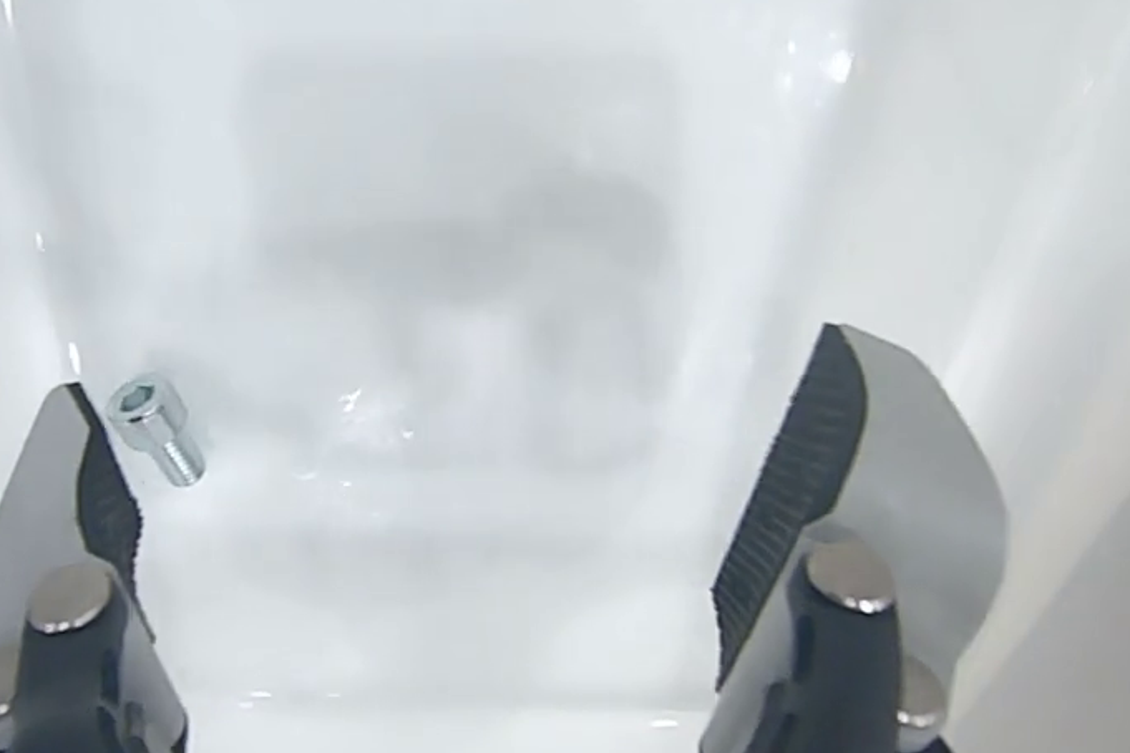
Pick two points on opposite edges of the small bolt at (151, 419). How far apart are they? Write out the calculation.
True size ≈ 2.4 cm
Endpoints: (121, 384), (201, 477)
Size in pixels = sqrt((201 - 121)^2 + (477 - 384)^2) = 123 px
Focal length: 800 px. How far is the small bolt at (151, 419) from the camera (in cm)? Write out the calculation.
Depth = focal length * true size / size in pixels = 800 * 2.4 / 123 = 15.6 cm
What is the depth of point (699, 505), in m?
0.171
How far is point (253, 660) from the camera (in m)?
0.190
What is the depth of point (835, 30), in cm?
12.3
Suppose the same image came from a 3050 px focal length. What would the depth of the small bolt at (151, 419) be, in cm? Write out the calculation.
Depth = focal length * true size / size in pixels = 3050 * 2.4 / 123 = 59.5 cm
